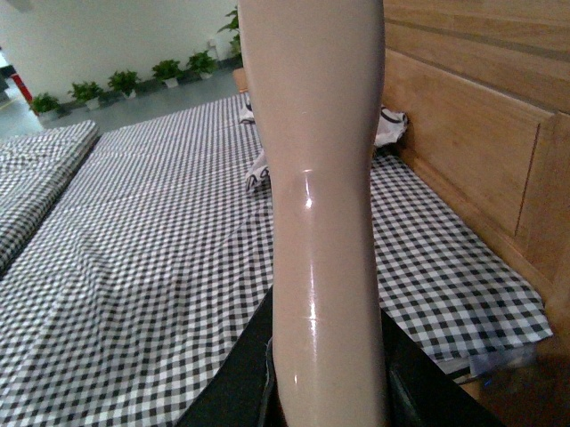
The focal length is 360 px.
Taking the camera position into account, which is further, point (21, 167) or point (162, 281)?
point (21, 167)

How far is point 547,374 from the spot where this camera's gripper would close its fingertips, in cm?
46.4

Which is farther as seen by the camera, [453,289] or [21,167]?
[21,167]

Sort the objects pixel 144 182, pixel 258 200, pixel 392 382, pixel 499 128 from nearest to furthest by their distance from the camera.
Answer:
pixel 392 382 → pixel 499 128 → pixel 258 200 → pixel 144 182

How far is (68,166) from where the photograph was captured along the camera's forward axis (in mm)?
1208

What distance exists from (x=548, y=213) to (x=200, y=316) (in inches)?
20.56

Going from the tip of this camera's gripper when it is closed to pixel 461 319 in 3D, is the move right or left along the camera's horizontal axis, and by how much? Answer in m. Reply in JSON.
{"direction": "right", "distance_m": 0.232}

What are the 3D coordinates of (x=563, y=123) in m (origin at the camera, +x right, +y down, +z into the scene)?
(0.300, -0.102, 0.379)

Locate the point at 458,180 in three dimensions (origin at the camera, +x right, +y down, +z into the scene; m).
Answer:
(0.300, -0.065, 0.611)

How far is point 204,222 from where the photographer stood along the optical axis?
81.3 cm

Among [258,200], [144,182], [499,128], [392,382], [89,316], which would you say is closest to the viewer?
[392,382]

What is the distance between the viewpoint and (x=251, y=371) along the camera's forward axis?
70 mm

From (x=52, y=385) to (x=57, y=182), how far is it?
790mm

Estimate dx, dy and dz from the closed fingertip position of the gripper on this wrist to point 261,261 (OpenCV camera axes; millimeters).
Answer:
(-52, 60, 566)

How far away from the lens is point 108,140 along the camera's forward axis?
1.406m

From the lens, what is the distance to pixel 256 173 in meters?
0.807

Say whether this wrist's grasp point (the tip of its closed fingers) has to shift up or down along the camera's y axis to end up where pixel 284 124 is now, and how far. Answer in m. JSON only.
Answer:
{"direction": "up", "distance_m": 0.045}

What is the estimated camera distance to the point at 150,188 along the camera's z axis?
3.299ft

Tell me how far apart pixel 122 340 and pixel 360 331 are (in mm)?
620

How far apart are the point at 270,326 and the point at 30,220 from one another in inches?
44.84

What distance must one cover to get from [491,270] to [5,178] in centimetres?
140.0

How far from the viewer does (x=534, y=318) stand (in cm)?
45.5

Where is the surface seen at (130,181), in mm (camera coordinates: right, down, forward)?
(-466, -107, 1065)

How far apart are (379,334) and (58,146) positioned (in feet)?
5.033

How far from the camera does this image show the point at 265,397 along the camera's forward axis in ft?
0.213

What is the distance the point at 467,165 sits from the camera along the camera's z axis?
574 mm

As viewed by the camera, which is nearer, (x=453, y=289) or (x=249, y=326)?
(x=249, y=326)
